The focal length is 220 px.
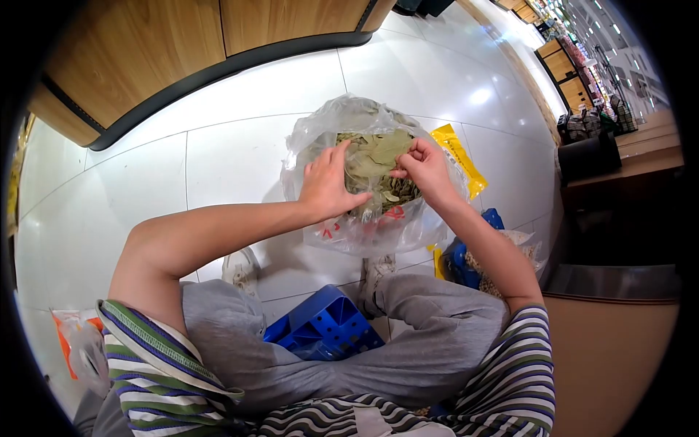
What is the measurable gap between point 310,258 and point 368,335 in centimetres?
28.7

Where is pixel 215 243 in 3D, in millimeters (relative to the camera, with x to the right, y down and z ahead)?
(-138, 21, 199)

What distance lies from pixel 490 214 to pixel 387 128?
0.68 metres

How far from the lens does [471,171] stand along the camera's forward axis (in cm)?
85.8

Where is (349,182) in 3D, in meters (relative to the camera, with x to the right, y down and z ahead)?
(0.000, -0.076, 0.409)

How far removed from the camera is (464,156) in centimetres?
85.2

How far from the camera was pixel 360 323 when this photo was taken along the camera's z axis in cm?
56.1

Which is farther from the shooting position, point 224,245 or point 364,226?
point 364,226

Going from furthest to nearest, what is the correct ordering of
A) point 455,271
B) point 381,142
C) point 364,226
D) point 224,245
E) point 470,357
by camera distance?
point 455,271 > point 364,226 > point 381,142 > point 470,357 > point 224,245

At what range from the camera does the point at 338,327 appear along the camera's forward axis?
0.54m

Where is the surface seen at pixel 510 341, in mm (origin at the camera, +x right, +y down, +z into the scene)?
(227, 167, 222)

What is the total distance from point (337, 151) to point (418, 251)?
0.56m

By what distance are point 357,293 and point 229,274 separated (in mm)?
402

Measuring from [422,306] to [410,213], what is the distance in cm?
27.7

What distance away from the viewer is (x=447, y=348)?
29.8 cm

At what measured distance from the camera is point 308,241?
501mm

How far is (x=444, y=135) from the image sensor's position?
83.4 cm

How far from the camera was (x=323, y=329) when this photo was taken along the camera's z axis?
1.737ft

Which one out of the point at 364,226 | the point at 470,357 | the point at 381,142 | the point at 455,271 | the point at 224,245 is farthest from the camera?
the point at 455,271

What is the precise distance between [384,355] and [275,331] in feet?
1.22

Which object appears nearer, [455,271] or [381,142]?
[381,142]

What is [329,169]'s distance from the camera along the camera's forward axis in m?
0.35
